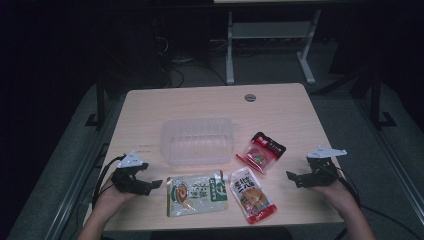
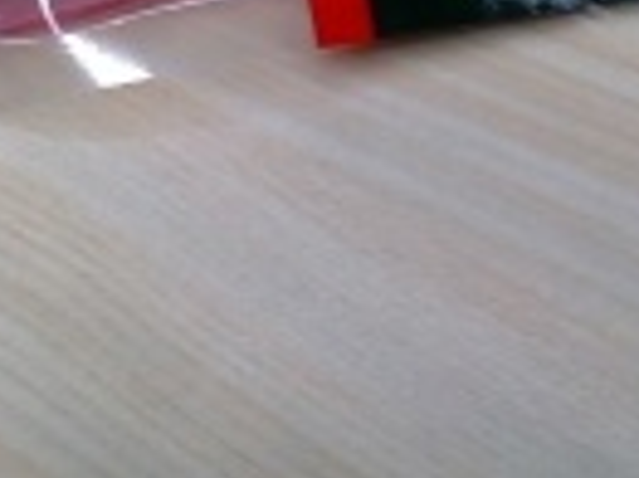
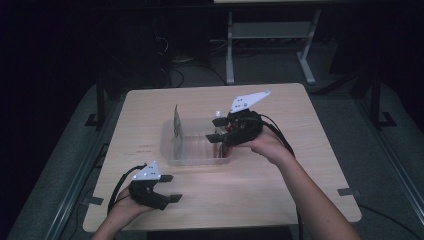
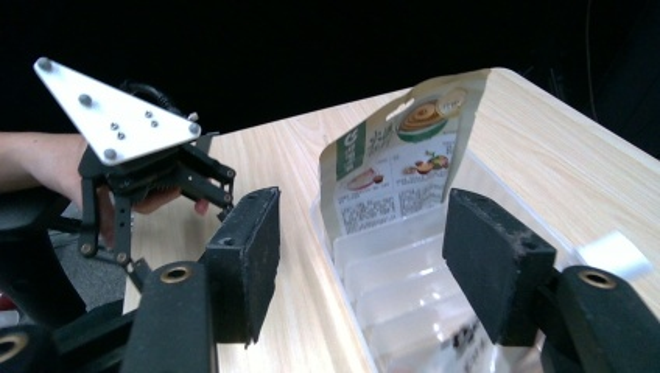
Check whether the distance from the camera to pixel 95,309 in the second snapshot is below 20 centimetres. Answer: Yes
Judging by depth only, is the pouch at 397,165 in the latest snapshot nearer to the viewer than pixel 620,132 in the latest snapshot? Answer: Yes
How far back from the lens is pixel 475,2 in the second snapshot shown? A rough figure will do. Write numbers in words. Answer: Fifteen centimetres
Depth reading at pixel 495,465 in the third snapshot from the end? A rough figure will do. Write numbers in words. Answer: Thirteen centimetres
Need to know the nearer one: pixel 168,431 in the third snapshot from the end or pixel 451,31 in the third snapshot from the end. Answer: Pixel 168,431 in the third snapshot from the end
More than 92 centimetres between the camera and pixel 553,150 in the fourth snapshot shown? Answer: No
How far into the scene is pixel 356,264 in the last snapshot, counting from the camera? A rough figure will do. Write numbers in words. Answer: Thirty centimetres
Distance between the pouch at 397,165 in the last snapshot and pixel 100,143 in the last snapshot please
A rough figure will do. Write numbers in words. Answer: Twenty centimetres
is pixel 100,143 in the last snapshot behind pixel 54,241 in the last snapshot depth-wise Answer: No
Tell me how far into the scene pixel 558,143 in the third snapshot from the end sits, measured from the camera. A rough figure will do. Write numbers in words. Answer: Fifteen centimetres
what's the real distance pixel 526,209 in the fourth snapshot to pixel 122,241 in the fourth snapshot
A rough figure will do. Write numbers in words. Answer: Twenty-nine centimetres
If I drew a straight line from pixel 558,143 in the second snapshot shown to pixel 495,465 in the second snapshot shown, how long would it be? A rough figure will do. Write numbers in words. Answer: Five centimetres
